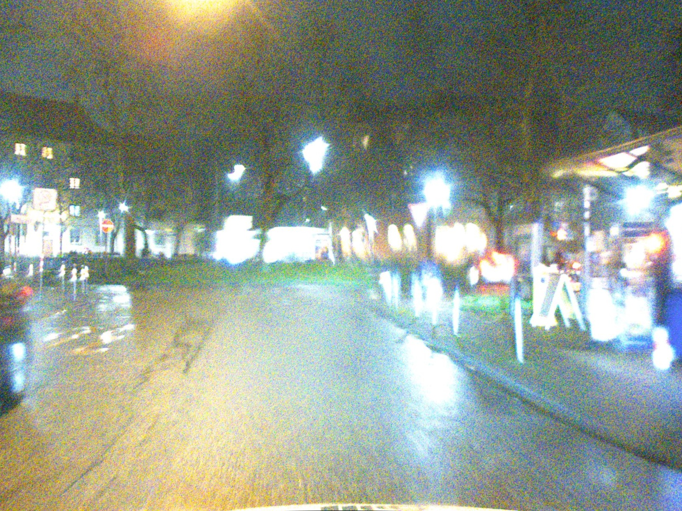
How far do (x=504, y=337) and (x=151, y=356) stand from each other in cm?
550

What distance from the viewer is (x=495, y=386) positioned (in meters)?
8.02

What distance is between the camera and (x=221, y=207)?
31574 mm

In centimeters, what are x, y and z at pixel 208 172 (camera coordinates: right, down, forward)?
(-605, -362, 3134)

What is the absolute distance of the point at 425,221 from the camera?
910 inches

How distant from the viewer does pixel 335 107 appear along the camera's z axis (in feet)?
102

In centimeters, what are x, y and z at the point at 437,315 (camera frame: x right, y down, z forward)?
(195, 116, 1393)

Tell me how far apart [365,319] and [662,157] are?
7.29 metres

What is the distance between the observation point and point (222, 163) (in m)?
36.0

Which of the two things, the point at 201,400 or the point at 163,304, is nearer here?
the point at 201,400

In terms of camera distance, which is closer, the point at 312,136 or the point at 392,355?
the point at 392,355

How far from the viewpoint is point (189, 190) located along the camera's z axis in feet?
102

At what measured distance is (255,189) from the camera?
3173 cm

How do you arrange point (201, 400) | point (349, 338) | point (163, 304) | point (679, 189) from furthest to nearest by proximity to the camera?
point (163, 304)
point (349, 338)
point (679, 189)
point (201, 400)

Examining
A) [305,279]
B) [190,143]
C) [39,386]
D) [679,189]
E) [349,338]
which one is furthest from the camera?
[190,143]

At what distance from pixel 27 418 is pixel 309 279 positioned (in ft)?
82.8

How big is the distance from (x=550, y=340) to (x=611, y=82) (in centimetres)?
734

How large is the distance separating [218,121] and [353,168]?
6808 millimetres

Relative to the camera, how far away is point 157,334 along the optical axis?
1212 centimetres

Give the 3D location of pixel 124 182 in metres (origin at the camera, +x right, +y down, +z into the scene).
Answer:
(-10.65, -3.44, 33.77)

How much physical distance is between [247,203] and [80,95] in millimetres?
10960

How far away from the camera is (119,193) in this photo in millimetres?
33939

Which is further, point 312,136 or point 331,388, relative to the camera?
point 312,136
